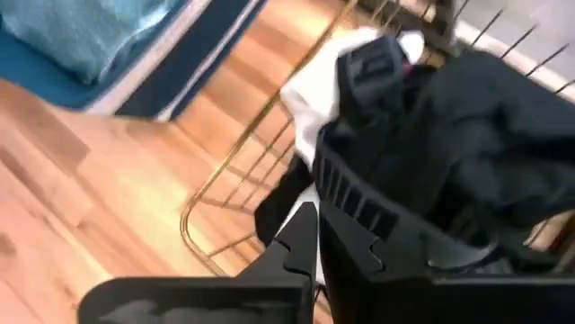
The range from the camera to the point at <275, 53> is 34.2 cm.
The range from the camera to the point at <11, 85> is 38.5 cm.
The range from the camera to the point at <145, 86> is 25.1 cm.
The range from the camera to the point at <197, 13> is 24.3 cm.
